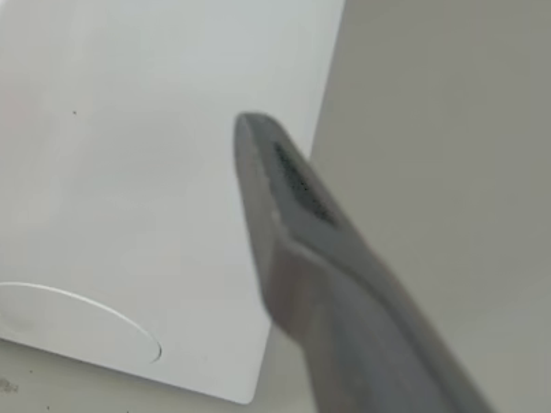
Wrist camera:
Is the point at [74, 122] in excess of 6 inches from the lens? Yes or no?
yes
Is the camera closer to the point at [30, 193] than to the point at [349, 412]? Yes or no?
no
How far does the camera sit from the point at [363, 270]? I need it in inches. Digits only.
3.4
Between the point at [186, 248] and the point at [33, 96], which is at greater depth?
point at [186, 248]
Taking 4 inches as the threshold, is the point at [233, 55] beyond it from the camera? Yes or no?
yes
